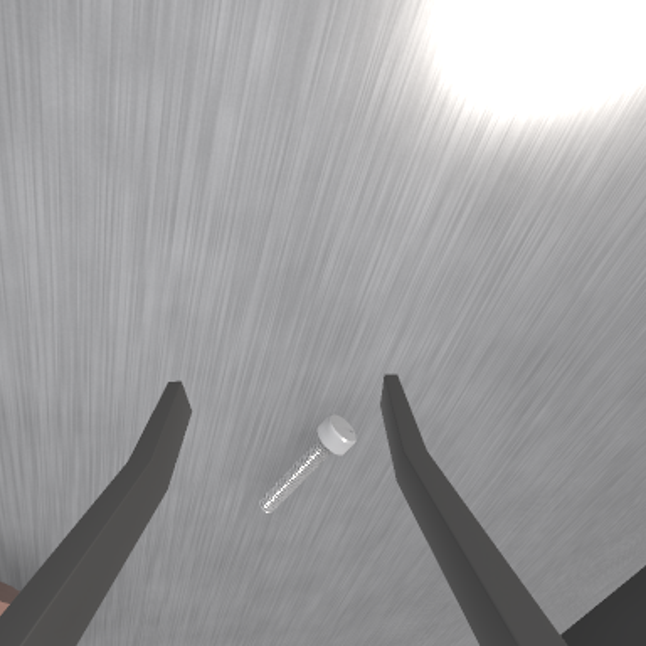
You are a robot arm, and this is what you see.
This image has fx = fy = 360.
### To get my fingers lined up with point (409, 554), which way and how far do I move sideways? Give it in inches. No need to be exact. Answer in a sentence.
For the fingers to line up with point (409, 554), the hand should shift 3 inches to the right.

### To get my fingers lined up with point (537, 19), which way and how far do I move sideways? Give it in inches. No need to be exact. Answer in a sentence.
For the fingers to line up with point (537, 19), the hand should shift 3 inches to the right.

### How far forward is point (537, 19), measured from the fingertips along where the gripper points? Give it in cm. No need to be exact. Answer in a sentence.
The remaining forward travel before the fingers are even with point (537, 19) is 7 centimetres.

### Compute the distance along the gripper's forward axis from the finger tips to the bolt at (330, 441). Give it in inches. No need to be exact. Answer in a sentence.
Looking down the gripper's axis, the fingertips are behind the bolt at (330, 441) by 1 inch.

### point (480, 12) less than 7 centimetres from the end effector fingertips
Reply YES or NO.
NO

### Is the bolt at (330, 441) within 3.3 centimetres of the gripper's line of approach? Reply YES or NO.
NO

